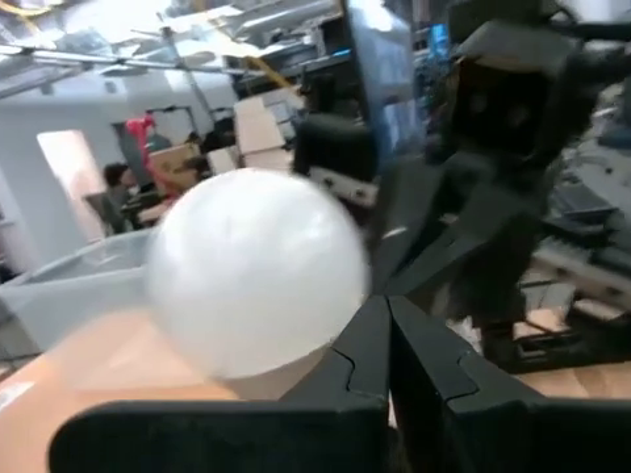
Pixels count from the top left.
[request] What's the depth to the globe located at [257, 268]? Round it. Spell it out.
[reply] five inches
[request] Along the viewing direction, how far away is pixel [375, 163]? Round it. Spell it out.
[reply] ten inches
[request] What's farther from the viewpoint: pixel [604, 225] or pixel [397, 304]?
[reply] pixel [604, 225]
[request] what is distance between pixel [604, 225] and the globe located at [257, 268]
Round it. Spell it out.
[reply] seven inches
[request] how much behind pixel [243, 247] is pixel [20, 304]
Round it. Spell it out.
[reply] twenty-nine inches
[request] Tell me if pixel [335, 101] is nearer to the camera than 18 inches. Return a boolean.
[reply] false
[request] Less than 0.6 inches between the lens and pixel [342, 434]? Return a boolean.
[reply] false
